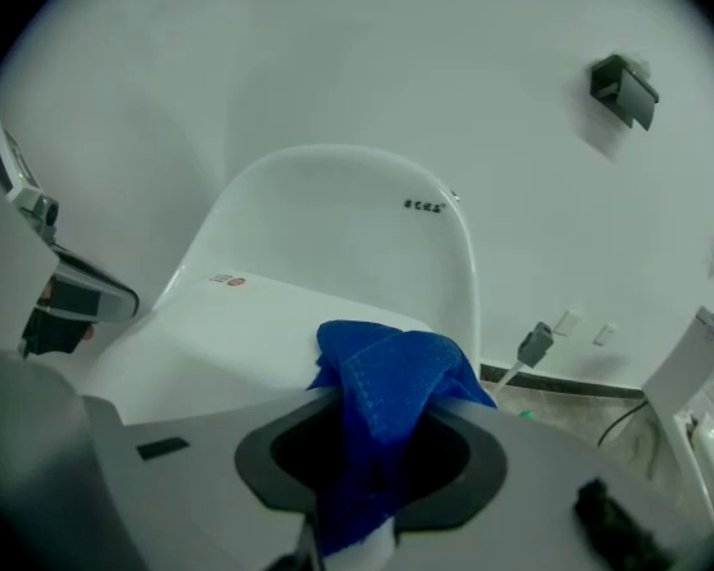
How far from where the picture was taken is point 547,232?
36.4 centimetres

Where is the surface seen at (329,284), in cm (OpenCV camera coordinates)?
(-3.8, -0.2, 26.2)

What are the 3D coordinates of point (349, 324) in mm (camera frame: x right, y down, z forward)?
(-6, 28, 134)

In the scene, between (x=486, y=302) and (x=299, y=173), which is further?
(x=486, y=302)

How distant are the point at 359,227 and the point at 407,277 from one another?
0.089 m

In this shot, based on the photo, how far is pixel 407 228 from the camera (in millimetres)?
226

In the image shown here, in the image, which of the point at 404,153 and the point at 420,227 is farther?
the point at 404,153

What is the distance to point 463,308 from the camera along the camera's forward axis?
0.192 metres

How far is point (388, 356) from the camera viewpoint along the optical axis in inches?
3.51

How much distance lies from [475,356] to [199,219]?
817mm

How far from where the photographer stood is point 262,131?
475 mm

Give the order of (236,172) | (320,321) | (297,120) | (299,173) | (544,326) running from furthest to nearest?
1. (236,172)
2. (297,120)
3. (544,326)
4. (299,173)
5. (320,321)

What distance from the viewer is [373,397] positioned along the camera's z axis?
2.87 inches

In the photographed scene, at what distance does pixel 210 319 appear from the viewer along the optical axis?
173mm

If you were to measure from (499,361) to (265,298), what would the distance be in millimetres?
805

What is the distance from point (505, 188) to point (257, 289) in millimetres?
553

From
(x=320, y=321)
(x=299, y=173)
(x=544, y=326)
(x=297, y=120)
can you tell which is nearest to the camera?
(x=320, y=321)

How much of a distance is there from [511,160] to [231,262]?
60.9cm

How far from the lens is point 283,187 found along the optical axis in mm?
245

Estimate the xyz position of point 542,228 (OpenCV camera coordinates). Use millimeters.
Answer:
(481, -157, 366)

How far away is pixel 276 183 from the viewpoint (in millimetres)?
245

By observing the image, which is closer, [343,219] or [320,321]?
[320,321]
